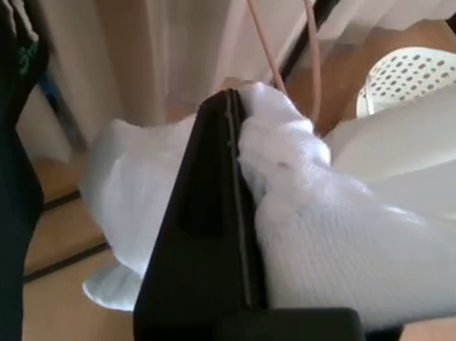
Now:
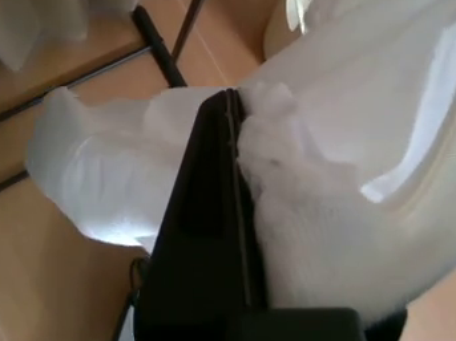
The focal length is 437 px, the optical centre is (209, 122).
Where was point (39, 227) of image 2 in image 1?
[99, 308]
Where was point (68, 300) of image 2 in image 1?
out of view
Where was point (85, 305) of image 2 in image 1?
out of view
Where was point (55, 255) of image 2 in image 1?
[110, 340]
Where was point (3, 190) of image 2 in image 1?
[70, 266]
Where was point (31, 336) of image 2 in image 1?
out of view
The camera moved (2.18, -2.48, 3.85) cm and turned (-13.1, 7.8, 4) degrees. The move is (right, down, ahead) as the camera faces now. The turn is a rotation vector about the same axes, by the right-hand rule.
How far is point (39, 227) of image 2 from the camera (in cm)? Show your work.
Match in image 1: (99, 308)
Lens distortion: small
With the camera's turn undone = (99, 308) rotated by (13.1, -7.8, -4) degrees = (53, 213)
Disparity in x = 53 - 39 = 14 px
Pixels from centre = 53 - 209 = -156 px
Depth = (focal length * move right - pixels from centre * move ahead) / disparity = (437 * 2.18 - (-156) * 3.85) / 14 = (952.66 - (-600.6)) / 14 = 1553.26 / 14 = 110.9 cm
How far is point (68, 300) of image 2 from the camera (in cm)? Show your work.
Match in image 1: out of view, so can't triangulate
Estimated depth: about 111.0 cm
